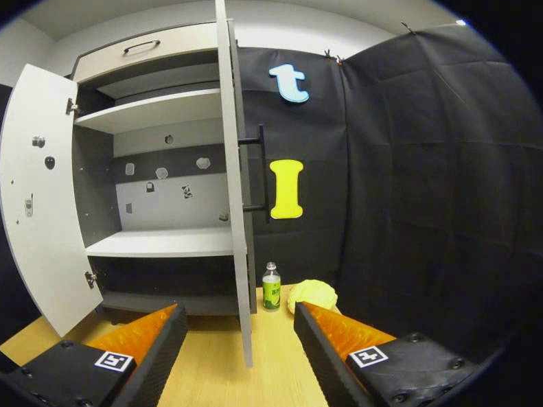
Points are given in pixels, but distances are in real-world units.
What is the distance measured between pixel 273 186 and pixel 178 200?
0.392 m

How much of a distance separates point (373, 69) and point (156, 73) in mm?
942

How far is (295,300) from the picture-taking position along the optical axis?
0.667 m

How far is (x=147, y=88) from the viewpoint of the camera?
633 mm

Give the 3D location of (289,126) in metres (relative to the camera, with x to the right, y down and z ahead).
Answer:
(0.087, -0.377, 0.906)

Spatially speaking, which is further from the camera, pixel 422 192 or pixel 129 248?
pixel 422 192

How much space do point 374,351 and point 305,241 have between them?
3.109 feet

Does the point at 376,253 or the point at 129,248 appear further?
the point at 376,253

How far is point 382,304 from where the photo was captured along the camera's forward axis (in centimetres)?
84.8

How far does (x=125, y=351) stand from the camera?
0.066m

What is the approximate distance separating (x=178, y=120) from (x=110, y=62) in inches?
14.13

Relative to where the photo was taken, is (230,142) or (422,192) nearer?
(230,142)

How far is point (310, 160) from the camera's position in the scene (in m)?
0.946

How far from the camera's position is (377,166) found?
0.905 m

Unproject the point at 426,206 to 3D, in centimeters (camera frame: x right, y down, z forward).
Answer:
(59.8, 1.0, 68.8)

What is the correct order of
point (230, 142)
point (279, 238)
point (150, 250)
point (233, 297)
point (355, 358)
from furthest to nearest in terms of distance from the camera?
point (279, 238)
point (233, 297)
point (150, 250)
point (230, 142)
point (355, 358)

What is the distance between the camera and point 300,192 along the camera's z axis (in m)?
0.956

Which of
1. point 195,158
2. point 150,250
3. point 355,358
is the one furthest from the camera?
point 195,158

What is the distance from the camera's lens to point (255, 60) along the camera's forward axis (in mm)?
837

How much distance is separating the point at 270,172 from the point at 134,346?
876mm

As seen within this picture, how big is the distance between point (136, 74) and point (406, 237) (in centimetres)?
119.8

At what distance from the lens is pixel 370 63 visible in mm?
787

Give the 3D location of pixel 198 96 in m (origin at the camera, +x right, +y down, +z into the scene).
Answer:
(-0.178, -0.321, 0.489)
